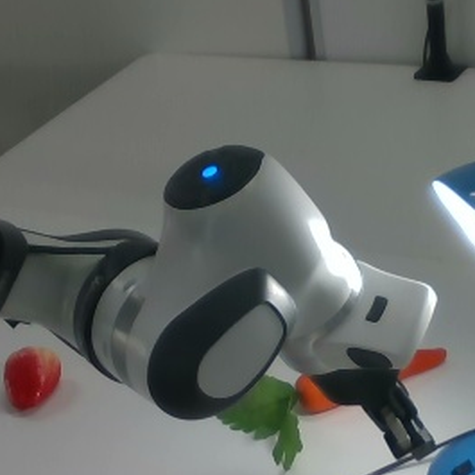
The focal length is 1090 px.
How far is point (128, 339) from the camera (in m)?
0.701
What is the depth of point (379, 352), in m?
0.752
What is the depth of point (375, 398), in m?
0.831
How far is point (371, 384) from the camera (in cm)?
82.1
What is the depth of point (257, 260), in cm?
70.4
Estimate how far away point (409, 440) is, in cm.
84.1
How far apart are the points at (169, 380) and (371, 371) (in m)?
0.186
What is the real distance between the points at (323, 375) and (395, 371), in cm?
5.8
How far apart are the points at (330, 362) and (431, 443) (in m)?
0.193
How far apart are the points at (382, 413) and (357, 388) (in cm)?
3.9
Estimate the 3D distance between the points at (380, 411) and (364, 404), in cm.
1.9
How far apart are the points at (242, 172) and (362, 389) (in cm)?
21.5
